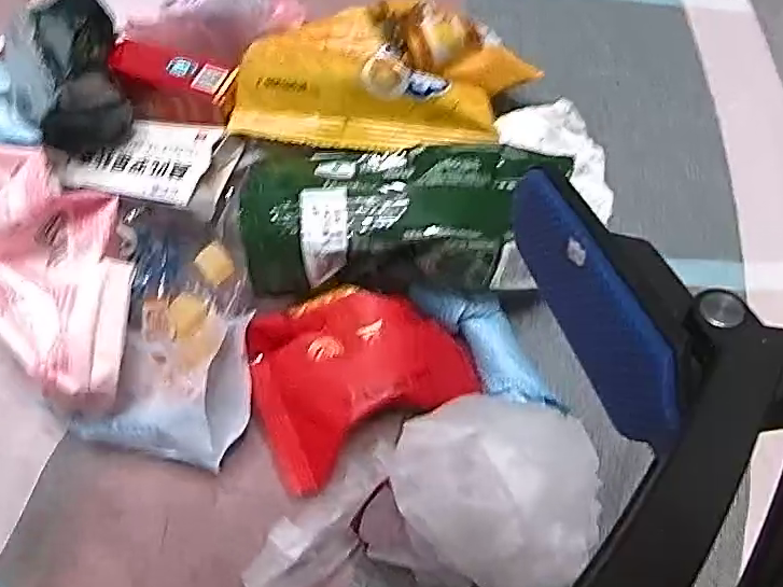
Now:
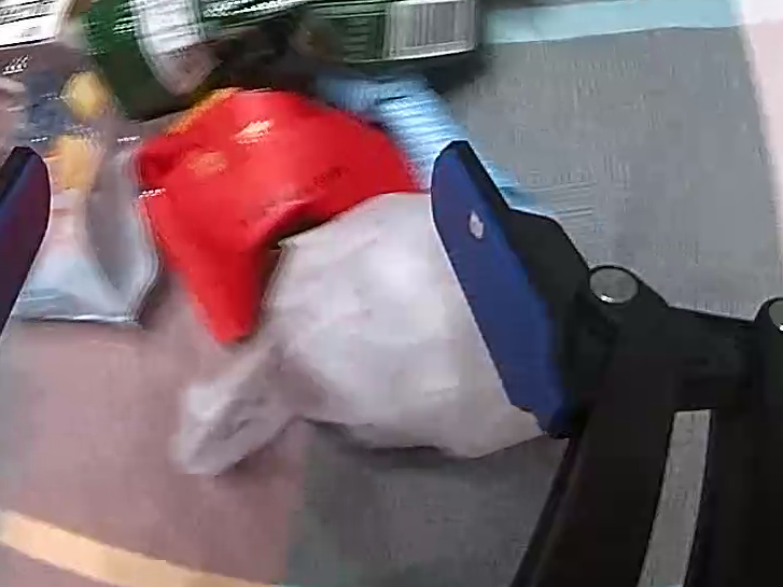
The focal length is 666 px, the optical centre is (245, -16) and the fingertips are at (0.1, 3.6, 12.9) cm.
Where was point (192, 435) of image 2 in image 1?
[272, 566]
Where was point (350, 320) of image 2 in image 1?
[449, 489]
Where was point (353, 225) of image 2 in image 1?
[458, 419]
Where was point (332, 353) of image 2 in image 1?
[428, 512]
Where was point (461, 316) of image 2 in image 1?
[540, 492]
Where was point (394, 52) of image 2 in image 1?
[493, 282]
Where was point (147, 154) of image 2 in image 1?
[254, 325]
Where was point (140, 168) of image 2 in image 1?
[245, 335]
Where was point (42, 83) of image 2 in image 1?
[149, 233]
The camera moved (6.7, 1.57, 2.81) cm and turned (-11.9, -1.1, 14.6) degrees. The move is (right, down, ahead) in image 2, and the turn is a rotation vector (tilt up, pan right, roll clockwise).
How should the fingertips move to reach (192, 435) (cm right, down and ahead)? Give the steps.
Match in image 1: (272, 566)
Lens distortion: too large to triangulate
Depth ~ 15.6 cm
Right of the camera ~ -1.5 cm
Down from the camera ~ 12.7 cm
From the fingertips = (right, down, depth) - fingertips = (-1.5, 12.7, 15.6) - (0.1, 3.6, 12.9) = (-1.6, 9.1, 2.7) cm
If I closed now, would that point be between the fingertips? no
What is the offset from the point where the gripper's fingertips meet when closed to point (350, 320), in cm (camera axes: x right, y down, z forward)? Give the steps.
Match in image 1: (449, 489)
Lens distortion: too large to triangulate
Depth ~ 13.3 cm
Right of the camera ~ 2.3 cm
Down from the camera ~ 7.5 cm
From the fingertips = (right, down, depth) - fingertips = (2.3, 7.5, 13.3) - (0.1, 3.6, 12.9) = (2.2, 3.9, 0.4) cm
If I closed now, would that point be between the fingertips? no
